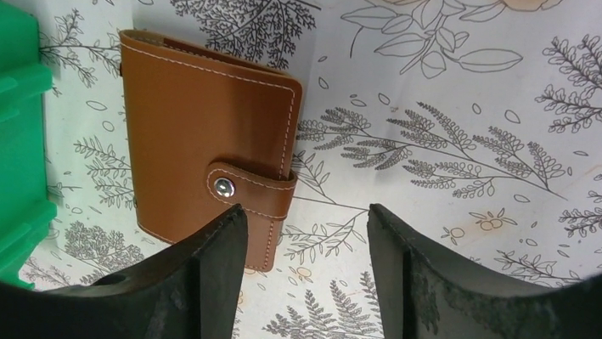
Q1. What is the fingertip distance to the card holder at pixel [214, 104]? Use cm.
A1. 5.5

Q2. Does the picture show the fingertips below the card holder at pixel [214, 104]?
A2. yes

